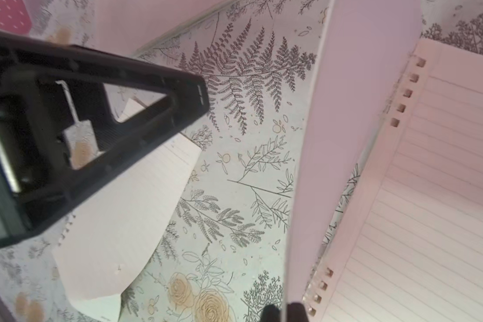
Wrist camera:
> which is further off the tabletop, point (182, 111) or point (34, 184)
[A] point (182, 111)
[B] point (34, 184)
B
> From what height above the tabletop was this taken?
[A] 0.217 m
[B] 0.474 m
A
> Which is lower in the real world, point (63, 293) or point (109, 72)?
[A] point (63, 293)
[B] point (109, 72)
A
